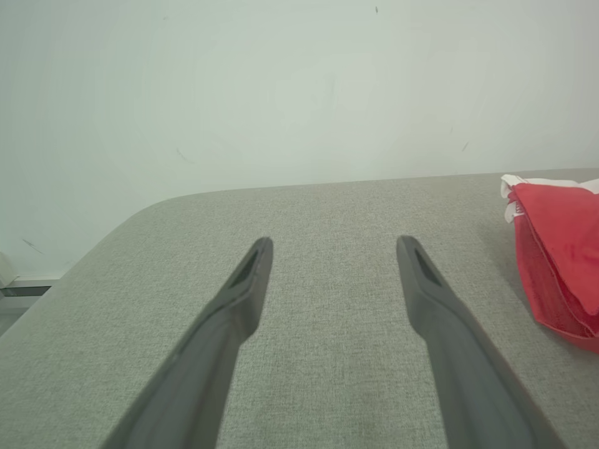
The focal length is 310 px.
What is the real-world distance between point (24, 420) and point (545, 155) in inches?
34.23

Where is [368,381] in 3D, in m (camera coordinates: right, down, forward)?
(0.046, 0.106, 0.194)

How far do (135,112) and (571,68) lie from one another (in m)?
0.85

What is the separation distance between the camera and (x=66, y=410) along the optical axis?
0.21 metres

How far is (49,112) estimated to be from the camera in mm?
640

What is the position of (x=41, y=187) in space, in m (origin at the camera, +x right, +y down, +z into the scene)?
(-0.576, -0.083, 0.720)

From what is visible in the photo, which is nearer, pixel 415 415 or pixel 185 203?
pixel 415 415

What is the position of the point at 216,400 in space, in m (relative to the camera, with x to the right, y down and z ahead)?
(-0.018, 0.039, 0.068)

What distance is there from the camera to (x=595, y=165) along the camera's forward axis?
1.955ft

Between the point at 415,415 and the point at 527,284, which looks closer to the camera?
the point at 415,415

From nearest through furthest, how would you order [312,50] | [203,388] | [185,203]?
[203,388] → [185,203] → [312,50]

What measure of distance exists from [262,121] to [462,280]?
0.50 meters

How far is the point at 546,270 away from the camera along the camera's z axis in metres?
0.20

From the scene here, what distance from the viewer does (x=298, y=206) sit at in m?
0.41

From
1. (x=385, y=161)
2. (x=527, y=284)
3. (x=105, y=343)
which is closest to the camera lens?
(x=527, y=284)

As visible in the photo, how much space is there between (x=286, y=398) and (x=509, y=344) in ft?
0.53

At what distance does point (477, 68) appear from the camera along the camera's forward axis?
542mm

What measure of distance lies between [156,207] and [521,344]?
1.626 ft

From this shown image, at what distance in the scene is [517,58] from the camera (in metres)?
0.53

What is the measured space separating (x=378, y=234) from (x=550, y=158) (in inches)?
22.19

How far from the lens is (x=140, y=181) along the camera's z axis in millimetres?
699

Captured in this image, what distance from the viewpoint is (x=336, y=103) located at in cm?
59.2

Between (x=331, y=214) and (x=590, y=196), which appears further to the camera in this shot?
(x=331, y=214)
